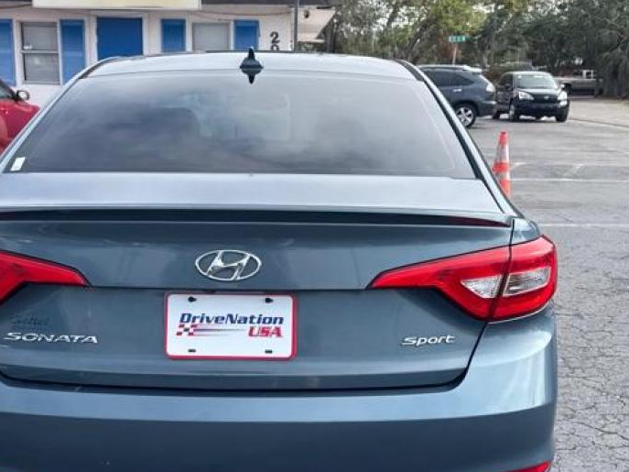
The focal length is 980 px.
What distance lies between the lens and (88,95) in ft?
11.5

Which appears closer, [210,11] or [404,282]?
[404,282]

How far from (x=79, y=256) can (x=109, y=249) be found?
8 centimetres

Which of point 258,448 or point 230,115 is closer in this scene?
point 258,448

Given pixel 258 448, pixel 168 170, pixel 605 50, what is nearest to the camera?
pixel 258 448

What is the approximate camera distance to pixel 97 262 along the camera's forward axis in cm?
243

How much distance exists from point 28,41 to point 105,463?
68.7ft

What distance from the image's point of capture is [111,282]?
7.93 feet

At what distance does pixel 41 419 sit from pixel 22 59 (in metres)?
20.8

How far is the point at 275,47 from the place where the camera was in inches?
863

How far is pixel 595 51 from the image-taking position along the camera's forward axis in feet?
215

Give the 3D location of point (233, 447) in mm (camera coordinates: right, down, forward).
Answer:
(-195, 513, 2347)

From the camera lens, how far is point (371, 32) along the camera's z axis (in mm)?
56252

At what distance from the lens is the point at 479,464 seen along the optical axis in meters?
2.45

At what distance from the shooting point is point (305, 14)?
23974mm

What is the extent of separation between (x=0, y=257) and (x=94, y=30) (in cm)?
2011

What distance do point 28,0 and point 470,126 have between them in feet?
38.2

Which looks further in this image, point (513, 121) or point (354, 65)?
point (513, 121)

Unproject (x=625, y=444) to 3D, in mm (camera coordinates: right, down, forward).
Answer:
(1309, 876, 4145)

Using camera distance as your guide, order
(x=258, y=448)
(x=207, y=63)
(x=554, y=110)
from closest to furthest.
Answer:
(x=258, y=448)
(x=207, y=63)
(x=554, y=110)

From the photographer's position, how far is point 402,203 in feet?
8.50

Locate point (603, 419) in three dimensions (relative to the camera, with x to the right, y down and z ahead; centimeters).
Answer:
(130, 82, 443)

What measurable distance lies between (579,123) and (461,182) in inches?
1178
